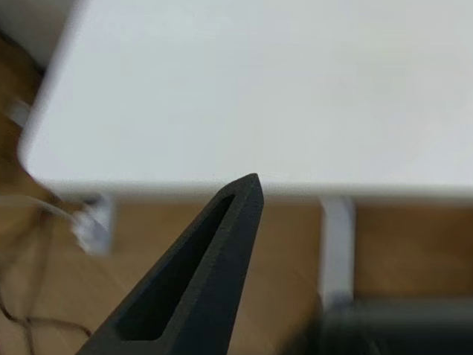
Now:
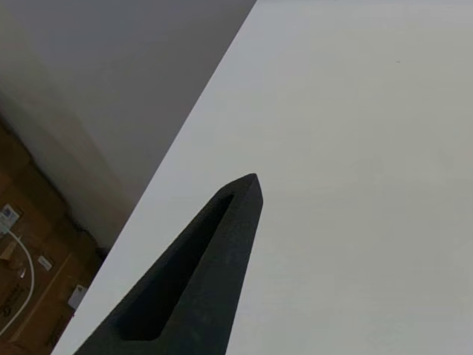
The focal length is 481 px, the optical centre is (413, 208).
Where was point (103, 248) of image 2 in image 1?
[36, 60]
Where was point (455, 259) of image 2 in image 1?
[416, 63]
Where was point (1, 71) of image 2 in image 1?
out of view
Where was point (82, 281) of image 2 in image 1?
[20, 95]
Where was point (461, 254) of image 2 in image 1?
[422, 59]
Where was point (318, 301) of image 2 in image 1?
[285, 97]
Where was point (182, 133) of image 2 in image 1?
out of view
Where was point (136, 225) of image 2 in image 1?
[88, 18]
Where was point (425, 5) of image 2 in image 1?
out of view
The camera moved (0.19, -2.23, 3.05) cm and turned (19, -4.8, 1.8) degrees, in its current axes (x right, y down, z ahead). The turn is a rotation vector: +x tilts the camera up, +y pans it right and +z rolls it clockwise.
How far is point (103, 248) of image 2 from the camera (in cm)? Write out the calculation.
Match in image 1: (36, 60)
Lens distortion: too large to triangulate
Estimated depth ~ 127.3 cm
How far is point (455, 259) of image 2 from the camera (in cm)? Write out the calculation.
Match in image 1: (416, 63)
Lens distortion: small
With the camera's turn undone = (416, 63) rotated by (-19, 4.8, -1.8) degrees = (454, 226)
Parallax in y = 226 - 259 = -33 px
Pixels from centre = 226 - 208 = 18 px
Depth = (focal length * move down - pixels from centre * move ahead) / parallax = (481 * (-2.23) - 18 * 3.05) / (-33) = (-1072.63 - 54.9) / (-33) = -1127.53 / (-33) = 34.2 cm
